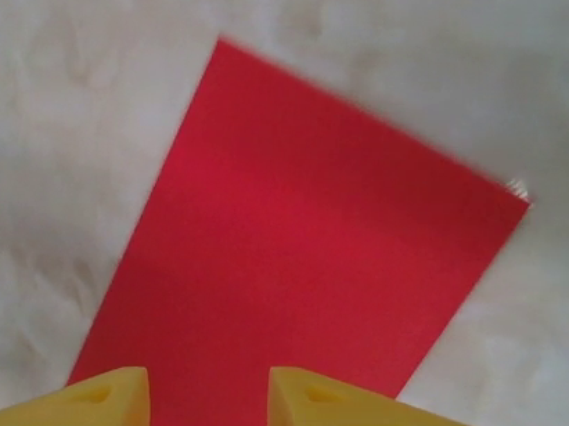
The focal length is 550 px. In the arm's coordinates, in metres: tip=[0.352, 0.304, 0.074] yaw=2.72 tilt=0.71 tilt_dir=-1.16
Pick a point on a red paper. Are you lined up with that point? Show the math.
Red paper: at (306, 237)
Where the gripper would land if lowered vertically: (333, 319)
Gap right in the image ≈ -0.007 m
Gap up in the image ≈ 0.022 m
Image right, in the arm's axes = (cos(yaw), sin(yaw)) = (cos(2.72), sin(2.72)) = (-0.912, 0.409)
Image up, in the arm's axes = (-sin(yaw), cos(yaw)) = (-0.409, -0.912)
Move = gap right × image right + gap up × image up = -0.007 × (-0.912, 0.409) + 0.022 × (-0.409, -0.912) = (-0.003, -0.023) m
Goal = tip + move = (0.352, 0.304) + (-0.003, -0.023) = (0.349, 0.281) m
Length of the move = √((-0.003)² + (-0.023)²) = 0.023 m
Lined up (within 0.02 m)? 0.023 ≥ 0.02, so no
